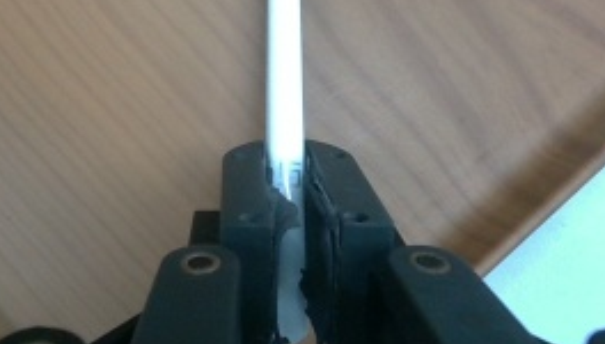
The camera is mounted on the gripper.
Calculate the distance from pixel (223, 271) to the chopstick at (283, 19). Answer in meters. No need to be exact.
about 0.07 m
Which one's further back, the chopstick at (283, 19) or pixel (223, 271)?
the chopstick at (283, 19)
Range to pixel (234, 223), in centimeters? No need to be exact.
about 7 cm
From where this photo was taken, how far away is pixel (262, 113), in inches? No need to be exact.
about 4 in
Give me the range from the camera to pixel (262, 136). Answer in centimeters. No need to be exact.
about 11 cm
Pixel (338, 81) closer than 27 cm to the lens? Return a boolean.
true
